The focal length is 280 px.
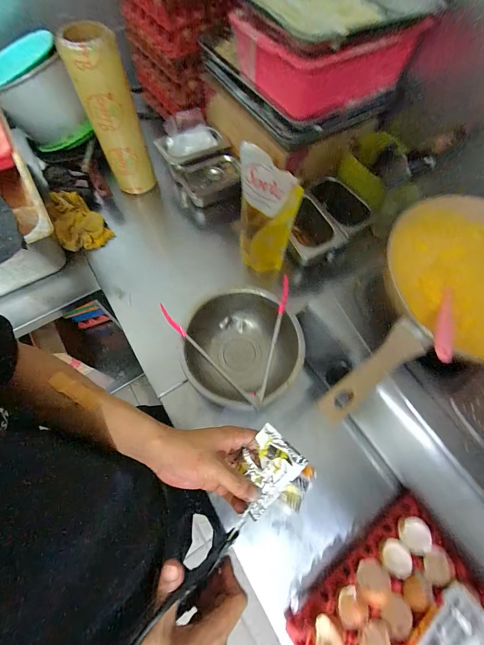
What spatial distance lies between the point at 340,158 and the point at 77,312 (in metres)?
0.689

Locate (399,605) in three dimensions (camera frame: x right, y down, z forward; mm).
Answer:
(230, 411, 411)

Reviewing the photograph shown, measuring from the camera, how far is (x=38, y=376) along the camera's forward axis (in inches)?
12.72

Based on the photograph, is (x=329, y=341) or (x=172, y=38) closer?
(x=329, y=341)

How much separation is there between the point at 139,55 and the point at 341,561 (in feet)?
4.177

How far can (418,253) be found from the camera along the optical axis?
47.9cm

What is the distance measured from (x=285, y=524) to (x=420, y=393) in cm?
31.9

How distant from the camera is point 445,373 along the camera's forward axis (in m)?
0.464

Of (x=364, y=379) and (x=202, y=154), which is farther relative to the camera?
(x=202, y=154)

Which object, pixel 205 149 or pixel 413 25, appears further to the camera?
pixel 205 149

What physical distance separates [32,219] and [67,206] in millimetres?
87

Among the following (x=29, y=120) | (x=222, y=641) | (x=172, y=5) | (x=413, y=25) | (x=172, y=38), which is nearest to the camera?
(x=222, y=641)

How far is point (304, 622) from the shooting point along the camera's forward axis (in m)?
0.412

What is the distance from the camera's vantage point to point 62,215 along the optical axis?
66.7 cm

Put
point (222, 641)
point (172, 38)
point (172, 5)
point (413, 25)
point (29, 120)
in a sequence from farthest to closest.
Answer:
point (29, 120), point (172, 38), point (172, 5), point (413, 25), point (222, 641)

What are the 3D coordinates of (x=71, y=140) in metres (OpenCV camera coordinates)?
(-0.455, -0.486, 0.744)

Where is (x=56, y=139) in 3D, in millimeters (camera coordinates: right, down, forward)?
(-498, -493, 750)

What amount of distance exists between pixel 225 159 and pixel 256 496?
2.482 ft

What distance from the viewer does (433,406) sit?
47.4 centimetres

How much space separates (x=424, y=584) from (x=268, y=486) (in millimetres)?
326

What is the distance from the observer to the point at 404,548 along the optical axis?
42.6 cm

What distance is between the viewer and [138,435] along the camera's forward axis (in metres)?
0.326

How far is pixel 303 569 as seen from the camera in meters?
0.461
